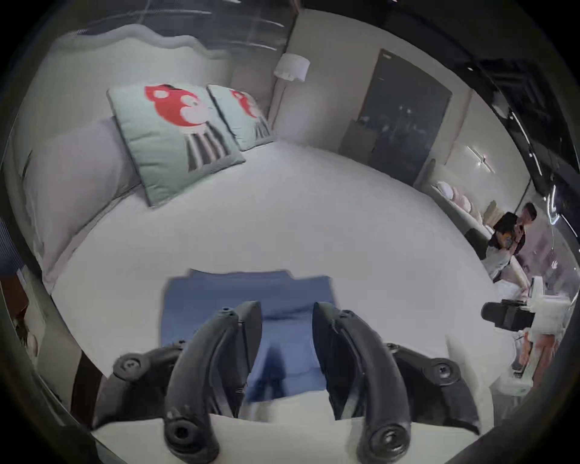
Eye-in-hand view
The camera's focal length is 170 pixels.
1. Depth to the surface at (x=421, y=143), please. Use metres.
The camera is 2.101 metres from the surface at (x=421, y=143).
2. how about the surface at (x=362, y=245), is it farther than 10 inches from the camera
Yes
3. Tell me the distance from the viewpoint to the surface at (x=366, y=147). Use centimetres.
About 168.5 centimetres from the camera.
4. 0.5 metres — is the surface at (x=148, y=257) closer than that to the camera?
Yes
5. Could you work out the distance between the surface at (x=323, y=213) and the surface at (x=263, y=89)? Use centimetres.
Close to 225.4 centimetres.
